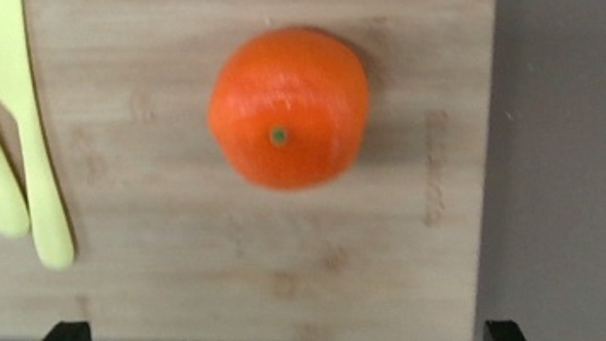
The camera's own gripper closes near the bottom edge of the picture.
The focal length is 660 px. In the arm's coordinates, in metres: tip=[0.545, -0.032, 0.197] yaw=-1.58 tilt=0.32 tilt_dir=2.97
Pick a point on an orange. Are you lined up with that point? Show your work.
Orange: pixel (289, 94)
Going straight down, the gripper lands at: (322, 110)
Offset right in the image ≈ -0.014 m
Offset up in the image ≈ 0.007 m
Image right, in the arm's axes = (cos(yaw), sin(yaw)) = (cos(-1.58), sin(-1.58)) = (-0.009, -1.000)
Image up, in the arm's axes = (-sin(yaw), cos(yaw)) = (1.000, -0.009)
Move = offset right · image right + offset up · image up = -0.014 · (-0.009, -1.000) + 0.007 · (1.000, -0.009) = (0.007, 0.014) m
Goal = tip + move = (0.545, -0.032) + (0.007, 0.014) = (0.552, -0.018) m
Length of the move = √(0.007² + 0.014²) = 0.016 m
Lined up (within 0.02 m)? 0.016 < 0.02, so yes
